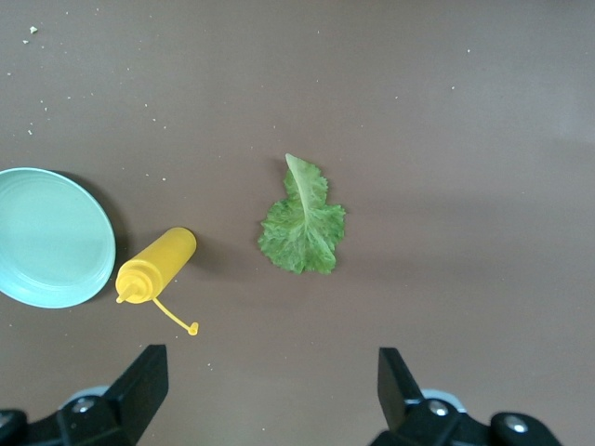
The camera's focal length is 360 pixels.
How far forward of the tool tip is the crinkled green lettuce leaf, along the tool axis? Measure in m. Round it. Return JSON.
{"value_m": 0.32}
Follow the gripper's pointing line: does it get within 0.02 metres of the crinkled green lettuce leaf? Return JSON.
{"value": false}
